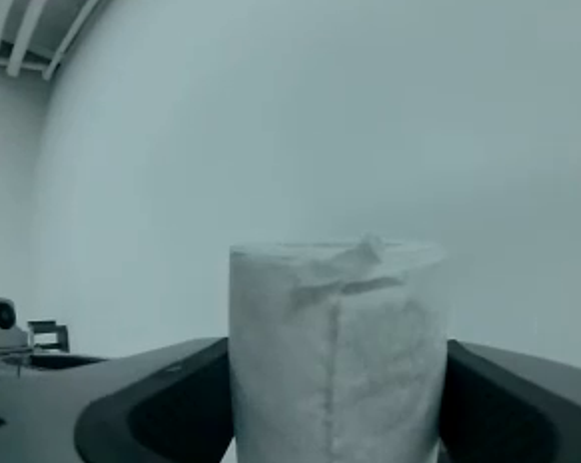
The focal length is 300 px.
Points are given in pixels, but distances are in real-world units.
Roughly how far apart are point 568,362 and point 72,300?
1.11 metres

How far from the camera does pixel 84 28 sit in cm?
153.3

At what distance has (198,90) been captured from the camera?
498 mm

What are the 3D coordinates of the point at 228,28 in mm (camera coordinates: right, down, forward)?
(-123, -356, 472)

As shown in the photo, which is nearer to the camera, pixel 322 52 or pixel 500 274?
pixel 500 274

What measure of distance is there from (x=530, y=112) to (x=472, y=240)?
126mm

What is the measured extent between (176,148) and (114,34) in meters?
0.89

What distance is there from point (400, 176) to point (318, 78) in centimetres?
16.8

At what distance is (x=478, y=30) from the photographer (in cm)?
22.2

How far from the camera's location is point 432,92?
0.25 metres

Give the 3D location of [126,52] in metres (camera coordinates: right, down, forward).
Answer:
(-0.533, -0.534, 0.812)

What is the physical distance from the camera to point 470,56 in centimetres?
22.8

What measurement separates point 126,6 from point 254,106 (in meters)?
1.10

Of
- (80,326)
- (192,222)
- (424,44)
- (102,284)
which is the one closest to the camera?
(424,44)

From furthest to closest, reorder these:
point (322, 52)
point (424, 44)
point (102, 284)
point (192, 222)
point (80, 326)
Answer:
point (80, 326) → point (102, 284) → point (192, 222) → point (322, 52) → point (424, 44)

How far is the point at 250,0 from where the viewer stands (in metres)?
0.45

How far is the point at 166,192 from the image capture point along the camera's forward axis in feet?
1.70

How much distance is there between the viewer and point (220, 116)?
44.6 centimetres

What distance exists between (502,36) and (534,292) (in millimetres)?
242

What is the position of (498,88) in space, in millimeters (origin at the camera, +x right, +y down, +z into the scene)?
(186, -128, 213)

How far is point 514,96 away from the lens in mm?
204

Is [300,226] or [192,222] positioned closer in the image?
[300,226]

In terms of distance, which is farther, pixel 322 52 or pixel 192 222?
pixel 192 222
